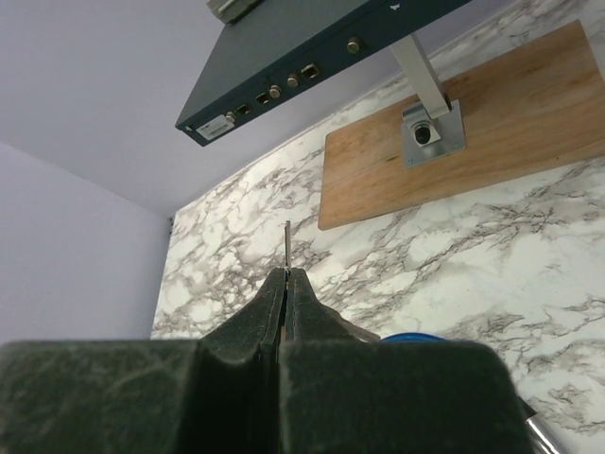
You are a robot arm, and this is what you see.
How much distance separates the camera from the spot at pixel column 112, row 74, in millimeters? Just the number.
729
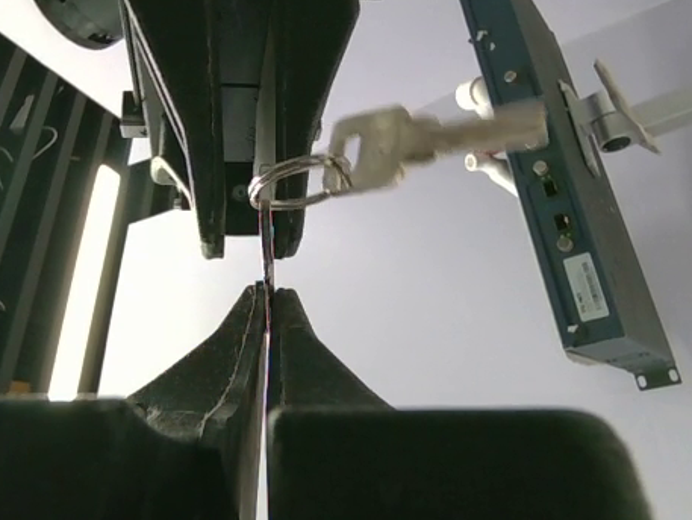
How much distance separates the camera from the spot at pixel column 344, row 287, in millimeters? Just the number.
974
